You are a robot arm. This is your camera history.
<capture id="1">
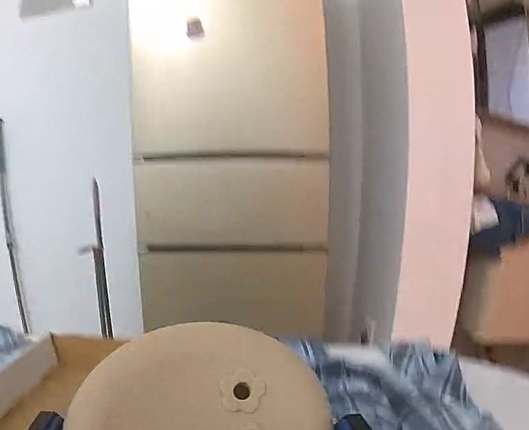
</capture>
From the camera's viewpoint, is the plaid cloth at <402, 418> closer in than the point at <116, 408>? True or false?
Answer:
False
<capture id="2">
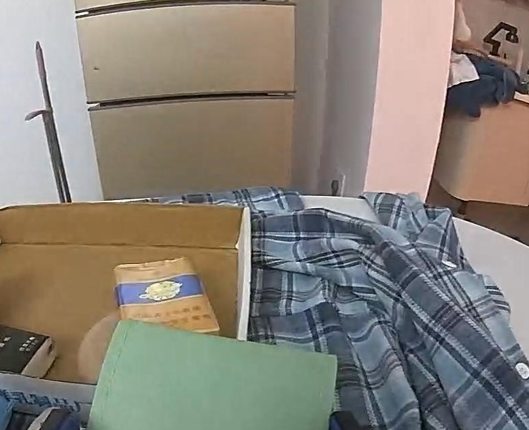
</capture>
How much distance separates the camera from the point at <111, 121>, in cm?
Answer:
Approx. 99.1 cm
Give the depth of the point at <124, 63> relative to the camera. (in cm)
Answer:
Approx. 93.7 cm
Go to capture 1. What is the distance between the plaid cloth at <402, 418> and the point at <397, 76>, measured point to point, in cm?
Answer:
Approx. 117.9 cm
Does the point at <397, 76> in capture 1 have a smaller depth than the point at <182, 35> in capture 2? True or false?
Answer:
False
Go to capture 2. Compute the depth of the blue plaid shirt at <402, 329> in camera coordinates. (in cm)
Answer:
Approx. 25.9 cm
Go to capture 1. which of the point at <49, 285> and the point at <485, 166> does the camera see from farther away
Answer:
The point at <49, 285>
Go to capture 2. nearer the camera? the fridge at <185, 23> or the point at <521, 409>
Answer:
The point at <521, 409>
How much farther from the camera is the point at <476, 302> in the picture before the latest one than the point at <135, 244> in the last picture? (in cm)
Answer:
97.4 cm
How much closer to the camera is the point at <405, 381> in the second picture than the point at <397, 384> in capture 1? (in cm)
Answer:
9.6 cm
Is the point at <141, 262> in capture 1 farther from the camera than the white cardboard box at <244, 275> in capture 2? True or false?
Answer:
True
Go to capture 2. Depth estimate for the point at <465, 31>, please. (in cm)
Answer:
Approx. 108.8 cm
